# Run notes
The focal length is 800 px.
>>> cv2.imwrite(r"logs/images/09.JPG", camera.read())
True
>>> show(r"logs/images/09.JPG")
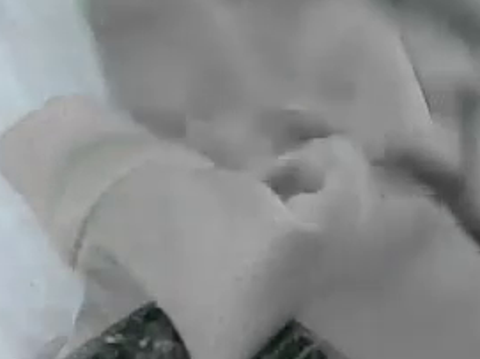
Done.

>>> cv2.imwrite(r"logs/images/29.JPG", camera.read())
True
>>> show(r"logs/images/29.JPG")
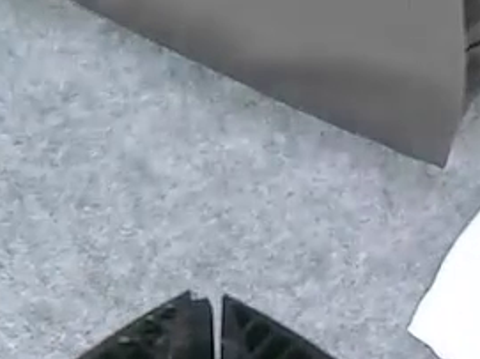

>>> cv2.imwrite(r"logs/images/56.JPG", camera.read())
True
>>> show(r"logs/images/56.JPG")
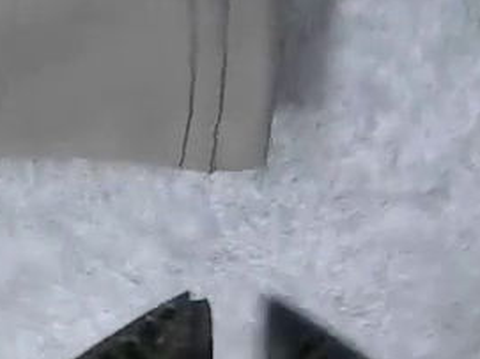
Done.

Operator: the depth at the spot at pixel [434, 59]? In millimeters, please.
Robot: 180 mm
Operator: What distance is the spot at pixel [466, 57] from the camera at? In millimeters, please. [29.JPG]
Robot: 221 mm
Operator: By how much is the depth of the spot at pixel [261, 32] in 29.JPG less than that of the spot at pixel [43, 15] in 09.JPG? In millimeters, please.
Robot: 35 mm
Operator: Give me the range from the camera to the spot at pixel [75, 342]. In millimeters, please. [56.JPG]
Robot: 231 mm
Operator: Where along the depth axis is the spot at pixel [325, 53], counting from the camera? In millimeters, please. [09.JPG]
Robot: 240 mm
